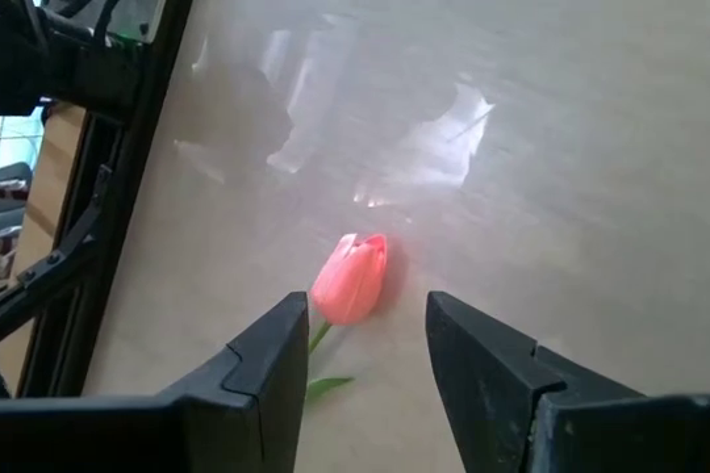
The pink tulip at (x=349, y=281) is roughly 0.030 meters across.
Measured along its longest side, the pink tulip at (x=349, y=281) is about 0.049 meters.
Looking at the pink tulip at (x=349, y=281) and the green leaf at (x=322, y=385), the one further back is the green leaf.
